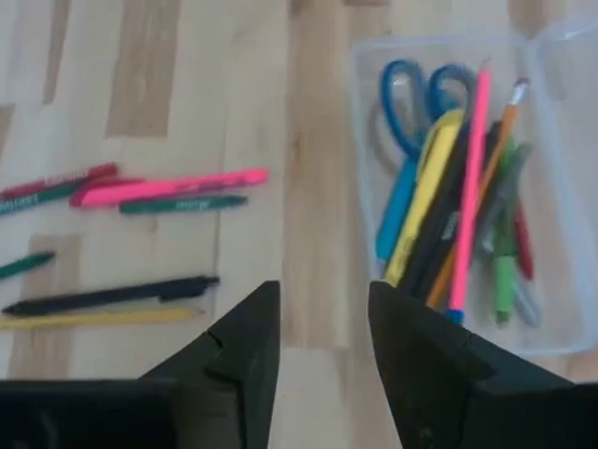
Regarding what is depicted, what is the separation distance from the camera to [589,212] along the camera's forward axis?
28.7 centimetres

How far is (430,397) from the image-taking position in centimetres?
7.2

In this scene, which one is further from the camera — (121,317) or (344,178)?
(344,178)

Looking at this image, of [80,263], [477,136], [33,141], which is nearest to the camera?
[477,136]

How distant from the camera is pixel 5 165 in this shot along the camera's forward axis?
0.954 feet

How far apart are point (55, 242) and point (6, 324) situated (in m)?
0.061

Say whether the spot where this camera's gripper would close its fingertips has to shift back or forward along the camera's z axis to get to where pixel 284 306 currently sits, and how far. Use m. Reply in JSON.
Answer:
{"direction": "forward", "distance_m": 0.159}

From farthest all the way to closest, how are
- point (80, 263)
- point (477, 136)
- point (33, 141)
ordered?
point (33, 141) → point (80, 263) → point (477, 136)

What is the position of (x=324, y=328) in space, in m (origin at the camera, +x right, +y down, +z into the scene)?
(0.016, 0.068, 0.265)

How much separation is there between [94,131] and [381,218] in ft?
0.724

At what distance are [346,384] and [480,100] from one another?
0.649 feet

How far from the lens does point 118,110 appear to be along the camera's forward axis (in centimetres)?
30.3

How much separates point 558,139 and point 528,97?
0.038 metres

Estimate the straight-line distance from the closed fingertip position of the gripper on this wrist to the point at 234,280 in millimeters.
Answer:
172

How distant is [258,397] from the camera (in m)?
0.071

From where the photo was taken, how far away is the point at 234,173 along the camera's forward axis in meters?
0.285

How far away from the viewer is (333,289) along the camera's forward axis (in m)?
0.271

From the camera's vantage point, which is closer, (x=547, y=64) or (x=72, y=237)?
(x=72, y=237)

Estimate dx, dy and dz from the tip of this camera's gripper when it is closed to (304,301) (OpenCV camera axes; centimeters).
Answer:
(-0.4, 3.1, 16.0)

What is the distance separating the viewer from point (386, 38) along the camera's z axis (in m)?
0.320

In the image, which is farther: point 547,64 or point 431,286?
point 547,64

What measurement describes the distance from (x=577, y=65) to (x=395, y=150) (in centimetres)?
16.0

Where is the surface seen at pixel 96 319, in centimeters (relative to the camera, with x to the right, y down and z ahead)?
(-13.3, 6.3, 26.1)

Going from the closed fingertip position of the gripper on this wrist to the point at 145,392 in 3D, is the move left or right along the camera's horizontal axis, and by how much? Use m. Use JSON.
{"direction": "left", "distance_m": 0.021}

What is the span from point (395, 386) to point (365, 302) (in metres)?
0.184

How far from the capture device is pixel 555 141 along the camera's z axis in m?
0.300

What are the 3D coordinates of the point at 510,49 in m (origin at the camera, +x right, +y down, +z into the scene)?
(0.164, -0.136, 0.319)
